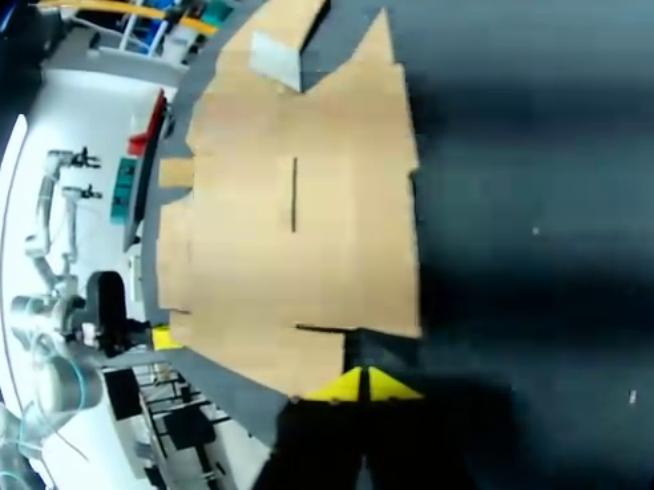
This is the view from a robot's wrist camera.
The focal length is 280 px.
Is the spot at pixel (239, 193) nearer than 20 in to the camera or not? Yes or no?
Yes.
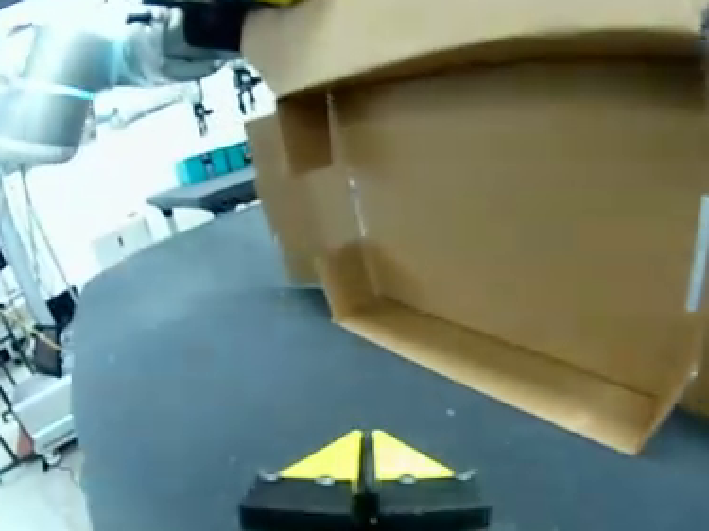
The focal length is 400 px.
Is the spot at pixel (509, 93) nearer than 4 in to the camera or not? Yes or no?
No.
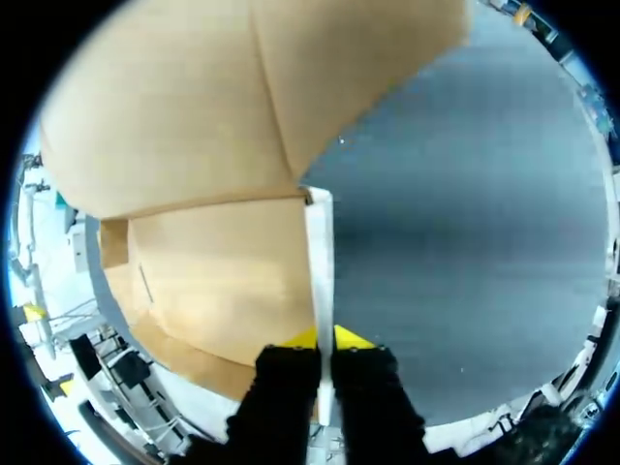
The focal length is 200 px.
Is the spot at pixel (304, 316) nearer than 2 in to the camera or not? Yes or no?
No.
